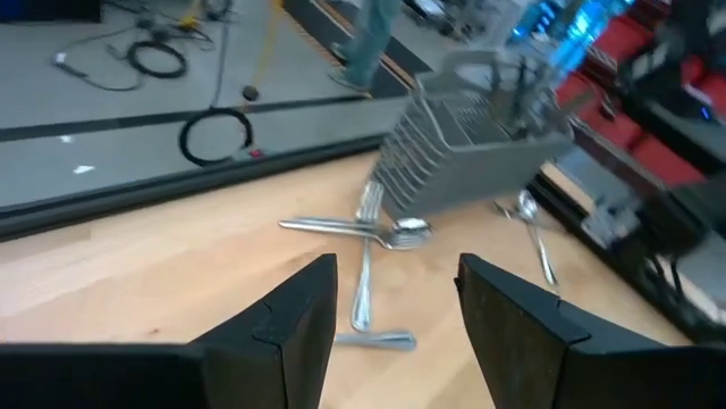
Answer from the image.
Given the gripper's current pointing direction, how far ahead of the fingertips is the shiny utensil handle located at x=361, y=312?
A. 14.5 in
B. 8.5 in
B.
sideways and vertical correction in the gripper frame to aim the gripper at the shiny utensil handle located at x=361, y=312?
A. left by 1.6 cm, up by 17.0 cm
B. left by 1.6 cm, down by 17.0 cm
B.
